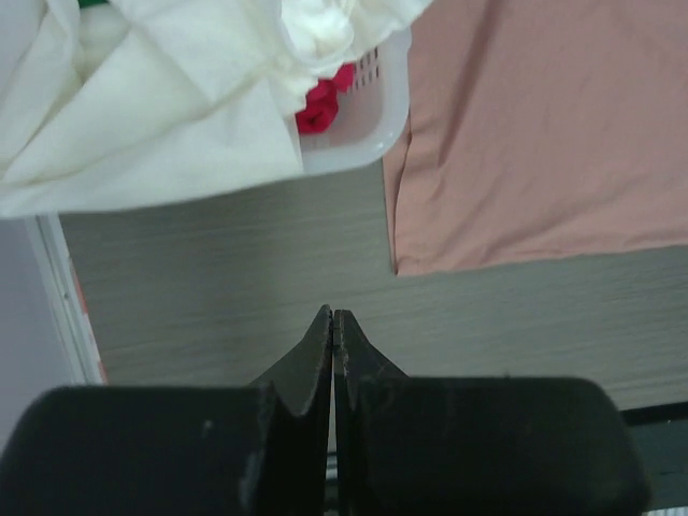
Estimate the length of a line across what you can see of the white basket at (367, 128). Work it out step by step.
Physical size ≈ 7.9 cm
Edges: (323, 173), (407, 60)
Apparent size = √((407 - 323)² + (173 - 60)²) = 141 px
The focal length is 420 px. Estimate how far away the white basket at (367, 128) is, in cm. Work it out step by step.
Distance = focal length · physical size / apparent size = 420 · 7.9 / 141 = 23.5 cm
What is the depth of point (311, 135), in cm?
29.1
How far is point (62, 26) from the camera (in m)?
0.198
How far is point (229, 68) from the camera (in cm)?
21.2
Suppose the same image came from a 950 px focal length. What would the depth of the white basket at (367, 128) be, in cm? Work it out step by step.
Distance = focal length · physical size / apparent size = 950 · 7.9 / 141 = 53.2 cm
